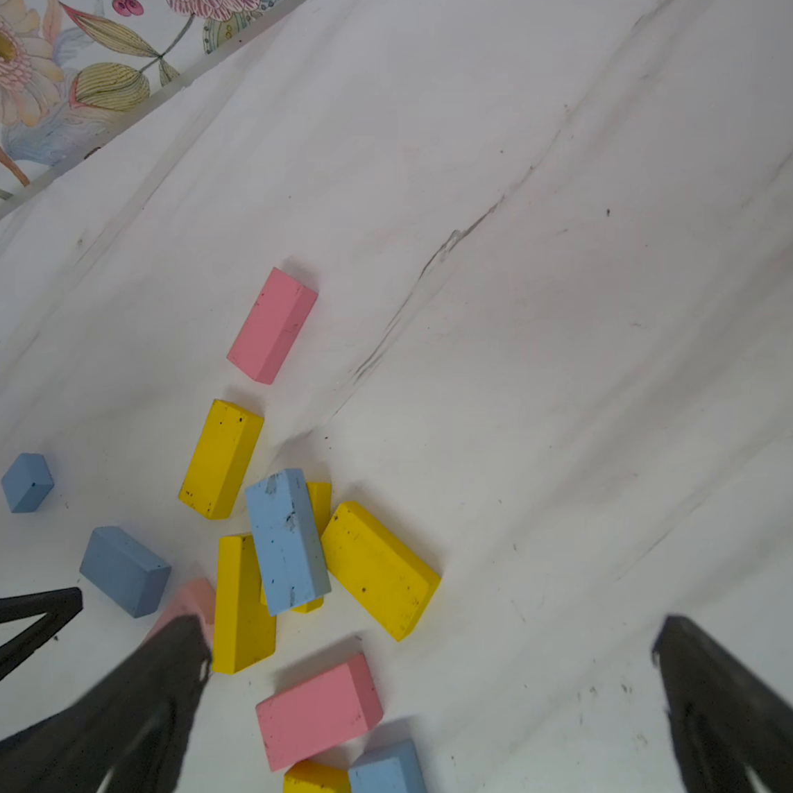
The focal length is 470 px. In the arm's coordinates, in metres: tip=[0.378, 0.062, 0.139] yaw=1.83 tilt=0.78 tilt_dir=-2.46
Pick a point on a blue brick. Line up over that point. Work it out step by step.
Blue brick: at (27, 482)
Where the gripper would land: (535, 568)
Error right in the image ~ -0.363 m
Error up in the image ~ 0.037 m
Image right, in the arm's axes = (cos(yaw), sin(yaw)) = (cos(1.83), sin(1.83)) = (-0.256, 0.967)
Image up, in the arm's axes = (-sin(yaw), cos(yaw)) = (-0.967, -0.256)
Move = error right * image right + error up * image up = -0.363 * (-0.256, 0.967) + 0.037 * (-0.967, -0.256) = (0.057, -0.360) m
Goal = tip + move = (0.378, 0.062) + (0.057, -0.360) = (0.435, -0.298) m
Length of the move = sqrt(0.057**2 + (-0.360)**2) = 0.364 m
Lined up before the move (within 0.02 m)? 0.364 >= 0.02, so no
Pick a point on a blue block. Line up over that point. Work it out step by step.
Blue block: at (119, 563)
Where the gripper would land: (535, 568)
Error right in the image ~ -0.254 m
Error up in the image ~ -0.009 m
Image right, in the arm's axes = (cos(yaw), sin(yaw)) = (cos(1.83), sin(1.83)) = (-0.256, 0.967)
Image up, in the arm's axes = (-sin(yaw), cos(yaw)) = (-0.967, -0.256)
Move = error right * image right + error up * image up = -0.254 * (-0.256, 0.967) + (-0.009) * (-0.967, -0.256) = (0.074, -0.243) m
Goal = tip + move = (0.378, 0.062) + (0.074, -0.243) = (0.452, -0.181) m
Length of the move = sqrt(0.074**2 + (-0.243)**2) = 0.254 m
Lined up before the move (within 0.02 m)? 0.254 >= 0.02, so no
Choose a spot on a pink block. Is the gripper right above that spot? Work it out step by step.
Pink block: at (327, 710)
Where the gripper would land: (535, 568)
Error right in the image ~ -0.099 m
Error up in the image ~ -0.064 m
Image right, in the arm's axes = (cos(yaw), sin(yaw)) = (cos(1.83), sin(1.83)) = (-0.256, 0.967)
Image up, in the arm's axes = (-sin(yaw), cos(yaw)) = (-0.967, -0.256)
Move = error right * image right + error up * image up = -0.099 * (-0.256, 0.967) + (-0.064) * (-0.967, -0.256) = (0.087, -0.079) m
Goal = tip + move = (0.378, 0.062) + (0.087, -0.079) = (0.465, -0.017) m
Length of the move = sqrt(0.087**2 + (-0.079)**2) = 0.118 m
Lined up (within 0.02 m)? 0.118 >= 0.02, so no
